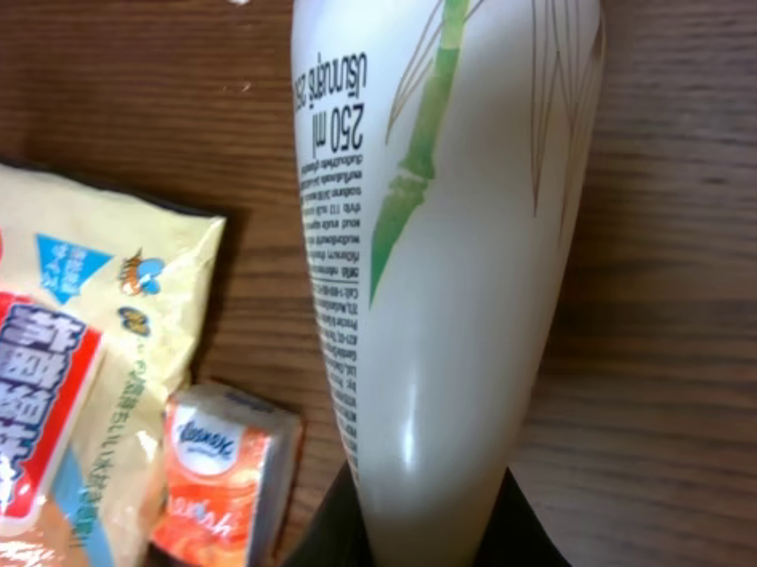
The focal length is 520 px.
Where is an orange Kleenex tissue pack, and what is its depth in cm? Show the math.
Location: (230, 433)
Edge pixels: (165, 470), (286, 494)
Size in pixels = √((286 - 165)² + (494 - 470)²) = 123 px
Real size ≈ 5.0 cm
Distance = focal length · real size / size in pixels = 520 · 5.0 / 123 = 21.1 cm
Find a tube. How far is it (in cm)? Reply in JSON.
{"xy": [448, 85], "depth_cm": 5.7}
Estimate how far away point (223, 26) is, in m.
0.206
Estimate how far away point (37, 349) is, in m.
0.216
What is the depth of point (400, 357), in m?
0.061
